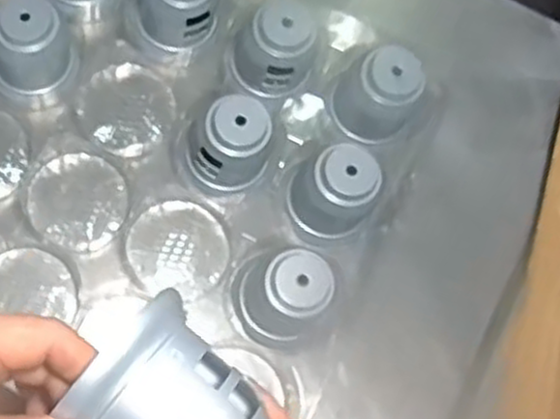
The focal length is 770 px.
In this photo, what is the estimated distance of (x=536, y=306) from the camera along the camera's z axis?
2.475 feet

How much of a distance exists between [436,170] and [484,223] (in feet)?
0.240

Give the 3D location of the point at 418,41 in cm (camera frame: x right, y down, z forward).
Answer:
(13.9, -17.7, 89.1)

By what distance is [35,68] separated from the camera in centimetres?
71.9

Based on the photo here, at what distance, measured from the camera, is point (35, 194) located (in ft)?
2.357

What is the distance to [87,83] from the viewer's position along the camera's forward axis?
30.10 inches

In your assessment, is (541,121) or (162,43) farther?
(541,121)

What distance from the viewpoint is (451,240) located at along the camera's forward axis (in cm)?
82.6

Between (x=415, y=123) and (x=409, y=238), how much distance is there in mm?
115

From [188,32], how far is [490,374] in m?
0.430

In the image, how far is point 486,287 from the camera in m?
0.800

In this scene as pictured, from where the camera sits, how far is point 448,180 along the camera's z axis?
0.858 metres

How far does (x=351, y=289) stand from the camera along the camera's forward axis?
0.767 m

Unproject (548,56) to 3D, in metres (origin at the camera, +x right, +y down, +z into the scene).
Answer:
(0.274, -0.158, 0.910)

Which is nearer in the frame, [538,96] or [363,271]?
[363,271]

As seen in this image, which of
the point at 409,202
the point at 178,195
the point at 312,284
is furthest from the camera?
the point at 409,202

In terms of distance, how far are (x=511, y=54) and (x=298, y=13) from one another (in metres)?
0.278

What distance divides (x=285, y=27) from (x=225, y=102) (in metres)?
0.104

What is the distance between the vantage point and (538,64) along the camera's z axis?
2.972 ft

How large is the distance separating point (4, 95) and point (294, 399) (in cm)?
40.0

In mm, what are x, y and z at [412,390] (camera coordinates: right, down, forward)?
(119, 171, 742)

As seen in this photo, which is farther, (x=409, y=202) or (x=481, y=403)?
(x=409, y=202)

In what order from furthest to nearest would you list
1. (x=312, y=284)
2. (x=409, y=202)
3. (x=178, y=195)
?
1. (x=409, y=202)
2. (x=178, y=195)
3. (x=312, y=284)
